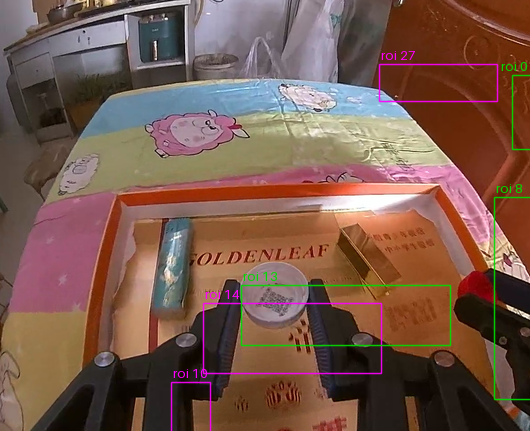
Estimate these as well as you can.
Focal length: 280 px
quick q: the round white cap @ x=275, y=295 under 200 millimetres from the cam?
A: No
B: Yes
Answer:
B
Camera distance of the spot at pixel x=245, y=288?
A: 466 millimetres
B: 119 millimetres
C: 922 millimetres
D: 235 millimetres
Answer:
B
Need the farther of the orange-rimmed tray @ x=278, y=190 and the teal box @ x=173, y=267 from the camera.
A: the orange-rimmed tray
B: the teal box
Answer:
A
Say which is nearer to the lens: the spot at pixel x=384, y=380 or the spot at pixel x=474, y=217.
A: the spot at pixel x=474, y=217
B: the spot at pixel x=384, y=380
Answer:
B
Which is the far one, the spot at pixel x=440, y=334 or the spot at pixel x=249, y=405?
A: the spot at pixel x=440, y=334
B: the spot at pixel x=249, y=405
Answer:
A
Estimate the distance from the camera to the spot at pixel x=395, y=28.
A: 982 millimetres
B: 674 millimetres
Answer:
B
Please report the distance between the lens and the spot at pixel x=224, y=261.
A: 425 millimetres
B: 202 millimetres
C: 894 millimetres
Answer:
B
